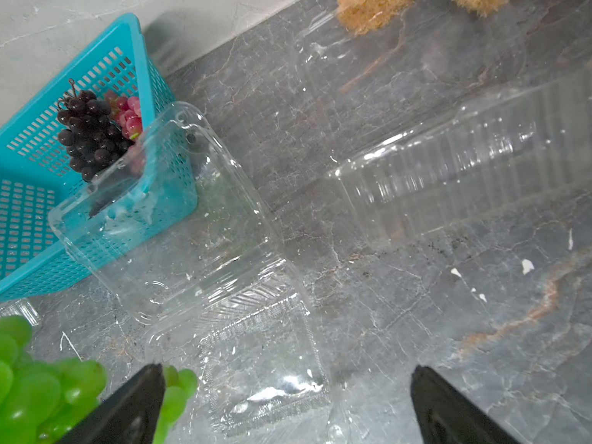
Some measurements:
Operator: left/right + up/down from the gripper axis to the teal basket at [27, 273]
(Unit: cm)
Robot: left by 28.2 centimeters and down by 7.3 centimeters
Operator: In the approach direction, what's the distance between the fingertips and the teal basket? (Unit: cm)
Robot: 16.0 centimeters
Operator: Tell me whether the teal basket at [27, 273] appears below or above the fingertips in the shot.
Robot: above
